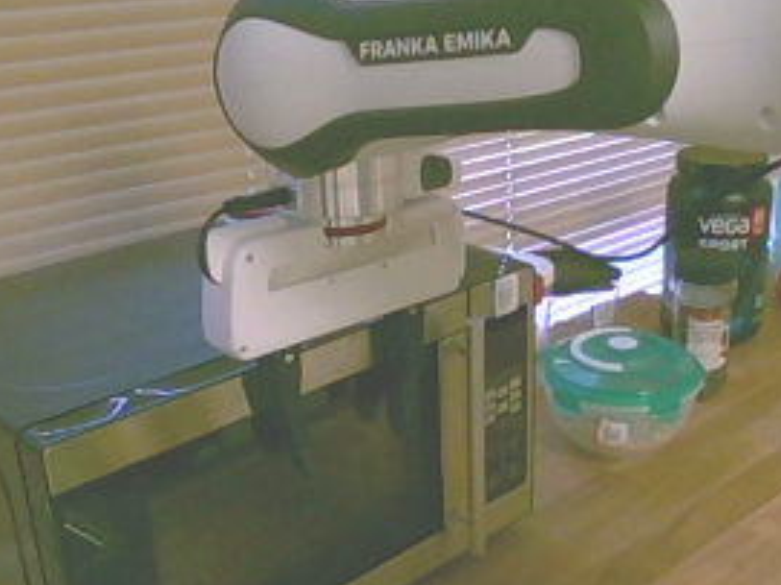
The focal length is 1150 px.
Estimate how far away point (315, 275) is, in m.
0.725
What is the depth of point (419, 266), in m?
0.788
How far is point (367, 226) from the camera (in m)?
0.728
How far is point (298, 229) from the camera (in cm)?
70.5
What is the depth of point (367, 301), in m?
0.762
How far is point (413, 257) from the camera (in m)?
0.782
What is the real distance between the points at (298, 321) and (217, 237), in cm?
7.6
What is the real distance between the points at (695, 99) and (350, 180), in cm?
27.9
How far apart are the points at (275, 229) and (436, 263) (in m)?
0.140
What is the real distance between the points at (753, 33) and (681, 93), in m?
0.036
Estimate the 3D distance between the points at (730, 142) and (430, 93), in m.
0.133
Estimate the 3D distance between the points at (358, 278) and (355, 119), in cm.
21.8
